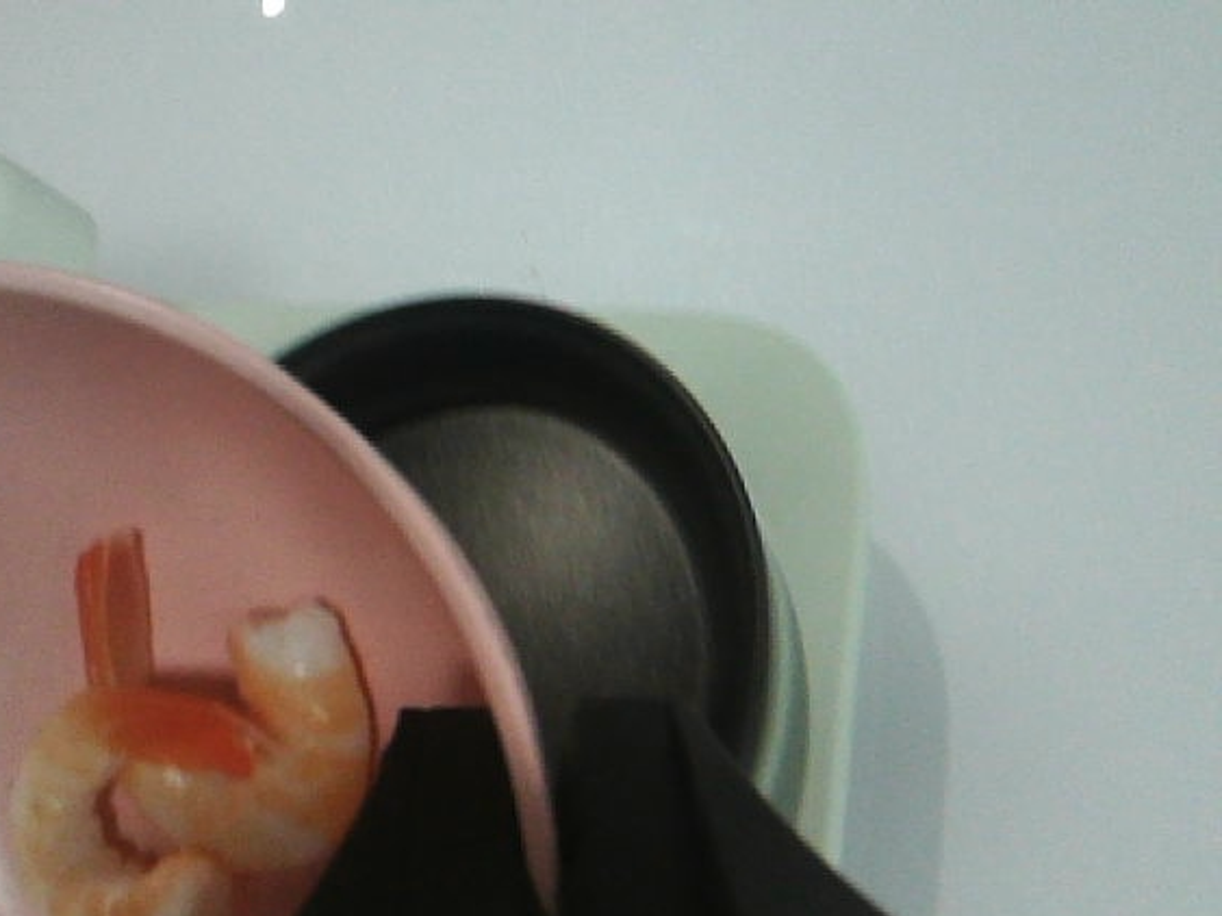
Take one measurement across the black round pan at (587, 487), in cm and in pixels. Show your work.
Actual size ≈ 12.8 cm
Edge pixels: (435, 301), (740, 762)
Apparent size = √((740 − 435)² + (762 − 301)²) = 553 px
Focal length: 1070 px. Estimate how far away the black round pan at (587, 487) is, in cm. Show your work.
Distance = focal length × actual size ÷ apparent size = 1070 × 12.8 ÷ 553 = 24.8 cm
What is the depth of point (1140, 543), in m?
0.26
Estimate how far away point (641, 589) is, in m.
0.24
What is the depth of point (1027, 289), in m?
0.29
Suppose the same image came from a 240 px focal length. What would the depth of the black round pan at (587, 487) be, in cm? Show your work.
Distance = focal length × actual size ÷ apparent size = 240 × 12.8 ÷ 553 = 5.6 cm
